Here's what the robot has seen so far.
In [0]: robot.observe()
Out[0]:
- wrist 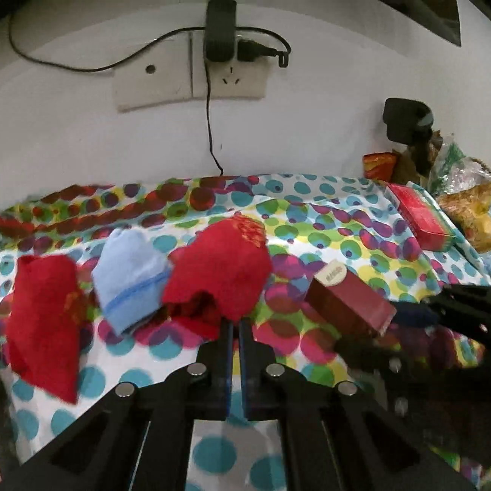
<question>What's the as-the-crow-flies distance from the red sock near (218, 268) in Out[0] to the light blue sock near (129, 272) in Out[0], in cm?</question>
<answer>~6 cm</answer>
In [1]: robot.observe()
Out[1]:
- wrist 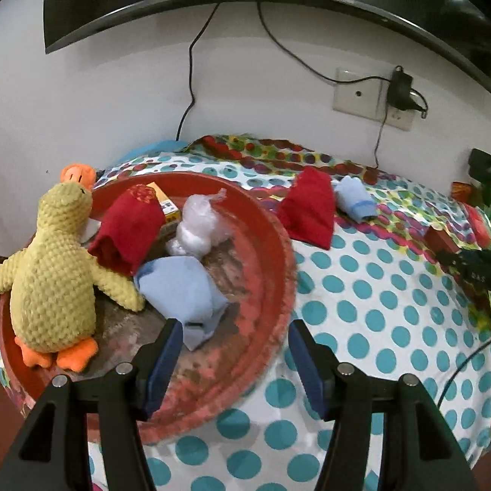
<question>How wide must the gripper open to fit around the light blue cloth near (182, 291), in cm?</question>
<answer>~5 cm</answer>
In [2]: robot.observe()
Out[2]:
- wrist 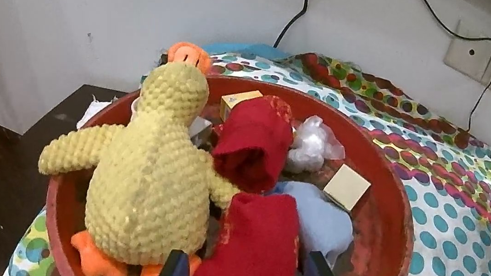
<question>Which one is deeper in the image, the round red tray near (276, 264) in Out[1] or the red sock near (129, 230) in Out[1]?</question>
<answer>the round red tray</answer>
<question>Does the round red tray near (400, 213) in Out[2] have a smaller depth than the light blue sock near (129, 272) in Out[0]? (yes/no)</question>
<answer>no</answer>
